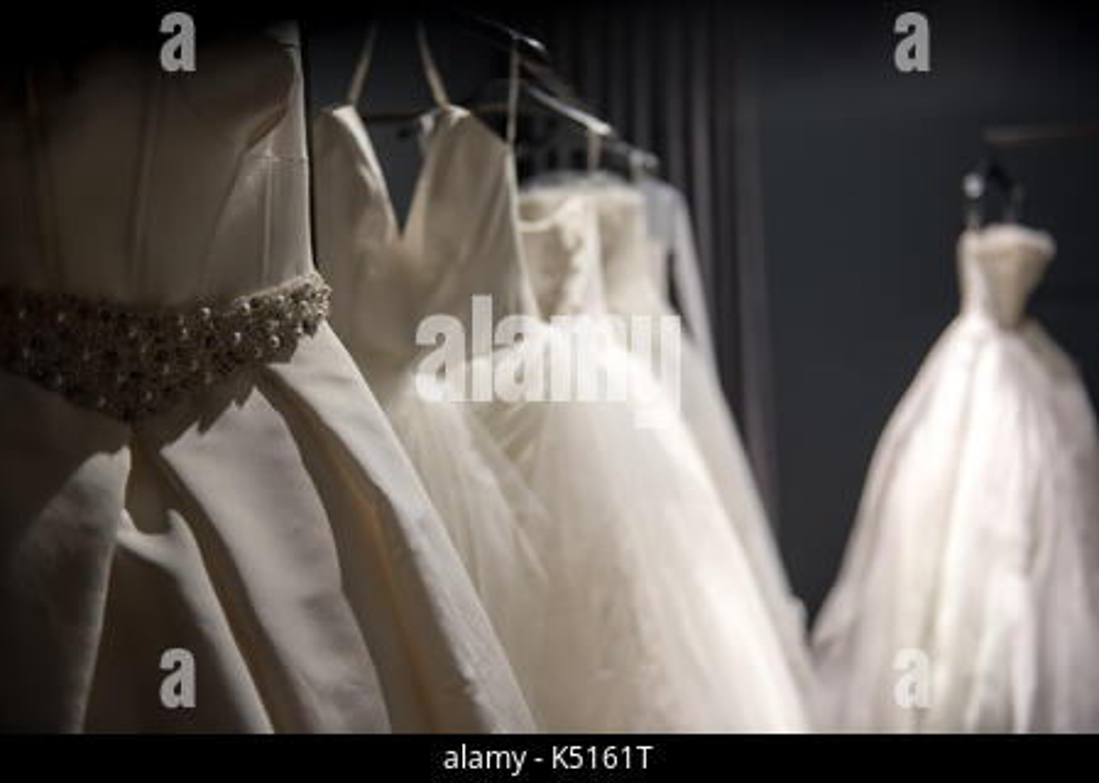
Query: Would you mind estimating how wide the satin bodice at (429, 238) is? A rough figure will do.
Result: ~0.4 m
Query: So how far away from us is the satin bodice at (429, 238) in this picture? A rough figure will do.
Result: ~2.5 m
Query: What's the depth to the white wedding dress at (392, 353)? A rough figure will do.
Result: ~2.4 m
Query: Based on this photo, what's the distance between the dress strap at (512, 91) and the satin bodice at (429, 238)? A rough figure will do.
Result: ~0.3 m
